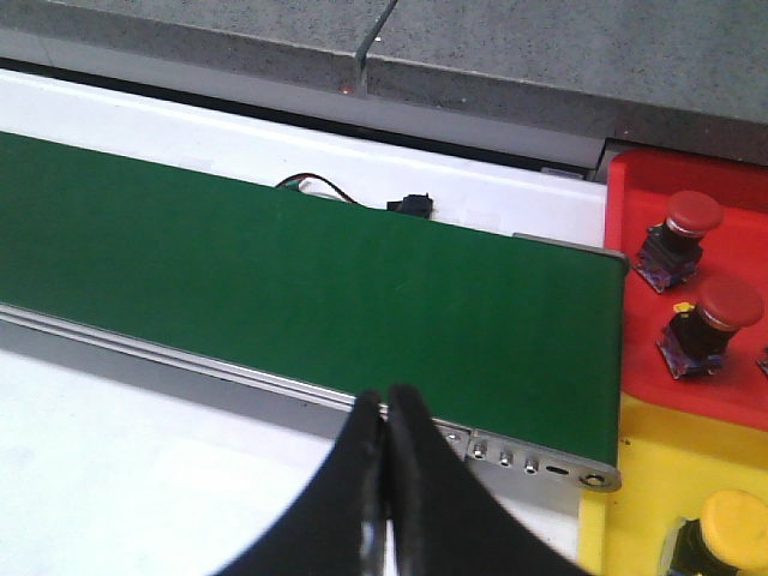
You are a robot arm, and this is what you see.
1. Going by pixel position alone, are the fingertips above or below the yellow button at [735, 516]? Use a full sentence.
In the 2D image, the fingertips are above the yellow button at [735, 516].
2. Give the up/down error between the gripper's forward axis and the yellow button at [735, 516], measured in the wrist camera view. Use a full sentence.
On the wrist cam picture, the yellow button at [735, 516] is away from where the fingers aim, vertically, by 13.8 cm down.
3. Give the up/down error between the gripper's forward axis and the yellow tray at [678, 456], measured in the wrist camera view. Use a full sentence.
On the wrist cam picture, the yellow tray is away from where the fingers aim, vertically, by 17.2 cm down.
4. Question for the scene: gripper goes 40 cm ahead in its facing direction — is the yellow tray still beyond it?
no
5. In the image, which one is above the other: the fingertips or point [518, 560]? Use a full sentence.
The fingertips appear above point [518, 560] in the image.
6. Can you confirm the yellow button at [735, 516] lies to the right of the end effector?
yes
